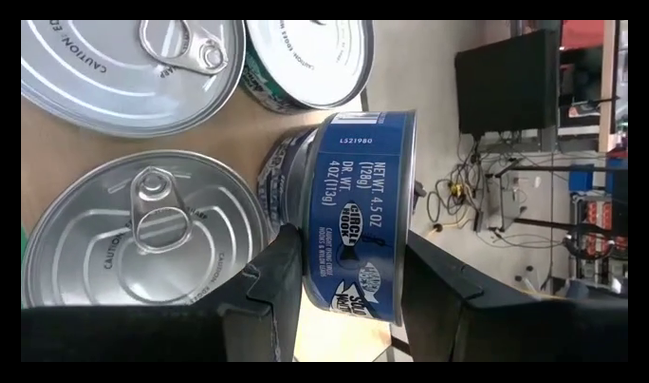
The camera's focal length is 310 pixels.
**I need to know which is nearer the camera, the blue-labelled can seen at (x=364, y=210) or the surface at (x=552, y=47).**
The blue-labelled can seen at (x=364, y=210).

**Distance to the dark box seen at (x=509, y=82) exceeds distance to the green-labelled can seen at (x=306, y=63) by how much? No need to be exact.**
1837 mm.

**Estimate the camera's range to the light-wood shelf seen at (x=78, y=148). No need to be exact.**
122 mm.

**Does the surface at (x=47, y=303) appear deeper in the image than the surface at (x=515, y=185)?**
No.

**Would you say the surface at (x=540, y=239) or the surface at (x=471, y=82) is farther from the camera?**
The surface at (x=540, y=239).

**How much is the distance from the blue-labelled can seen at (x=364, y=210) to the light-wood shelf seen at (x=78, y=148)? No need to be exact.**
116 mm.

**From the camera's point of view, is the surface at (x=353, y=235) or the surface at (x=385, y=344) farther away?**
The surface at (x=385, y=344).

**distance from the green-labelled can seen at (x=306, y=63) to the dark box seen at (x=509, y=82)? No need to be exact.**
2296 mm.

